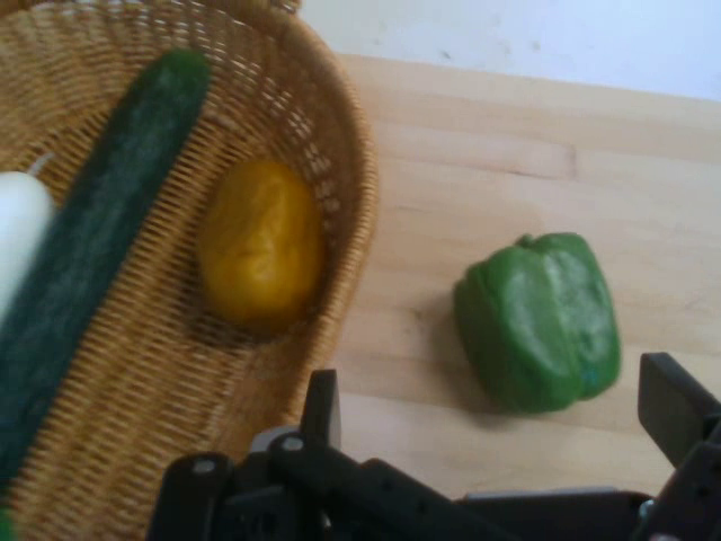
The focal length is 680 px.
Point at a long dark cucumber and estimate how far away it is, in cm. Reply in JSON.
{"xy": [100, 225], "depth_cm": 33.7}
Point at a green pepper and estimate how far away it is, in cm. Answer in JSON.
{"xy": [540, 321], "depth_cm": 31.8}
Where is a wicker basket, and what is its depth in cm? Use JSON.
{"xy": [355, 169], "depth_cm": 32.7}
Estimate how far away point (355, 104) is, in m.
0.33
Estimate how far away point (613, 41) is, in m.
0.46
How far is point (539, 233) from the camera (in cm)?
39.8
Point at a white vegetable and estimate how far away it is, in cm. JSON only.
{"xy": [17, 241], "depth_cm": 33.3}
